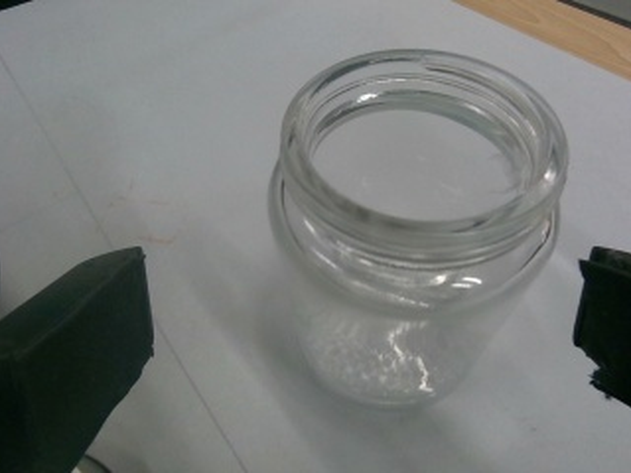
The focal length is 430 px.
distance from camera to the spot at pixel [6, 237] (inches) = 8.4
the spot at pixel [424, 176] observed depth (inches) = 8.8
estimated depth of the spot at pixel [513, 359] (inches) = 6.4
more distant: the spot at pixel [158, 239] or the spot at pixel [553, 52] = spot at pixel [553, 52]
